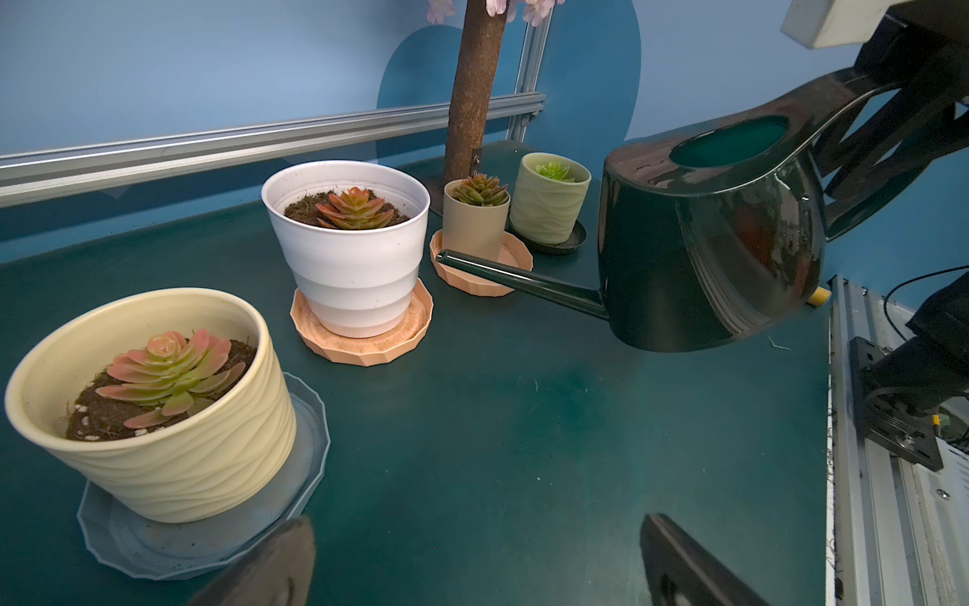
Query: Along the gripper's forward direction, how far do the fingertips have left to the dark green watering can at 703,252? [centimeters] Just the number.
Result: 14
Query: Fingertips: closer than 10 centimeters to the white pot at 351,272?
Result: No
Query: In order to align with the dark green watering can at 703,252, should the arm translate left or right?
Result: right
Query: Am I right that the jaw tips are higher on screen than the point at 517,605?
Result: Yes
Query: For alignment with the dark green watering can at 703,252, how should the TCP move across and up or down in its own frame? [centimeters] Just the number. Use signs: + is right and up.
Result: 14, 3
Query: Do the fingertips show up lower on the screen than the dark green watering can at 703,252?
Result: Yes
